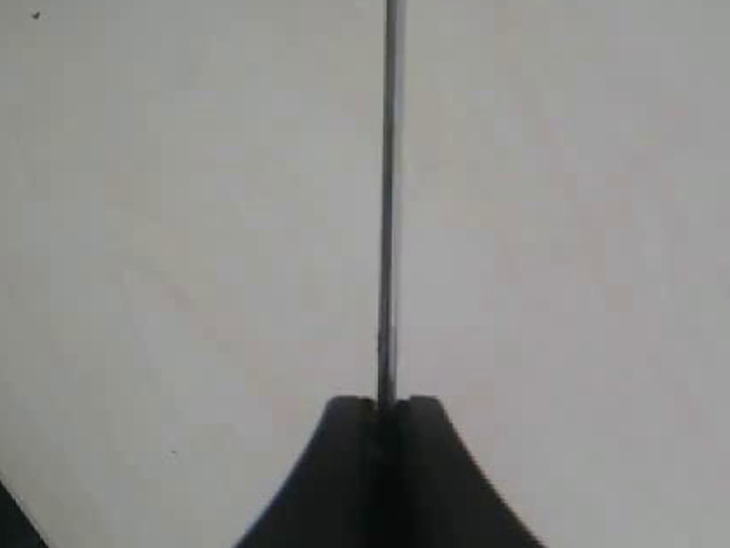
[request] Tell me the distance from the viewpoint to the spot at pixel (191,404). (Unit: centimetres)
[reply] 25.3
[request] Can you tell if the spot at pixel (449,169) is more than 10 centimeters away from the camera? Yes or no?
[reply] Yes.
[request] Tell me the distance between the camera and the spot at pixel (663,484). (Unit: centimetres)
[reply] 25.2
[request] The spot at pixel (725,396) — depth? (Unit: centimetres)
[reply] 25.1
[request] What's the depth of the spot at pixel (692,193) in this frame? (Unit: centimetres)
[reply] 24.9
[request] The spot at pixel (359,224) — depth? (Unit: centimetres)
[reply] 25.0
